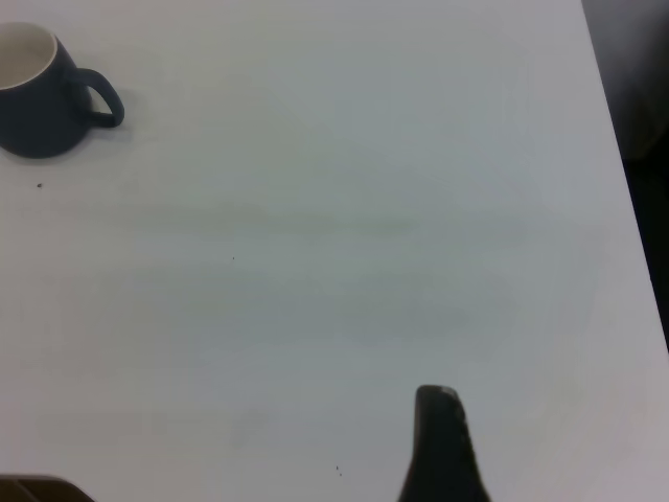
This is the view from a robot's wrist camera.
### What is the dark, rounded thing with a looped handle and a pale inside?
It is a mug.

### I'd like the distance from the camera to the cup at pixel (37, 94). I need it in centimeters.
about 50.7 cm

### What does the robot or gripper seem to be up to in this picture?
No task is clearly under way, though the gripper may be about to reach for something on the table.

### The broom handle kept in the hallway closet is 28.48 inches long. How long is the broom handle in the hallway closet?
28.48 inches

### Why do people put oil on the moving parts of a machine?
Oil reduces friction, so the parts move smoothly and wear out more slowly.

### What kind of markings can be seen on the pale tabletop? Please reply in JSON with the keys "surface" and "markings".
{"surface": "tabletop", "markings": "a few tiny dark specks"}

